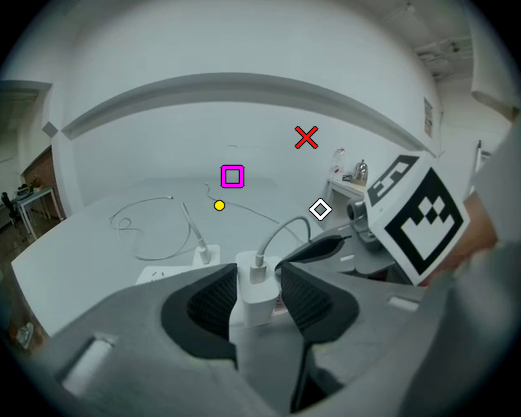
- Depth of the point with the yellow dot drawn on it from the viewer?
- 46.3 cm.
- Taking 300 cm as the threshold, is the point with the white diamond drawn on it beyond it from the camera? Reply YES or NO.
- NO.
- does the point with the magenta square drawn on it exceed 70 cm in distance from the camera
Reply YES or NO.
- YES.
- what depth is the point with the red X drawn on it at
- 95.6 cm.
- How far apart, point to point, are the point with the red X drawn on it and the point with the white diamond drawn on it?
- 70.5 cm.
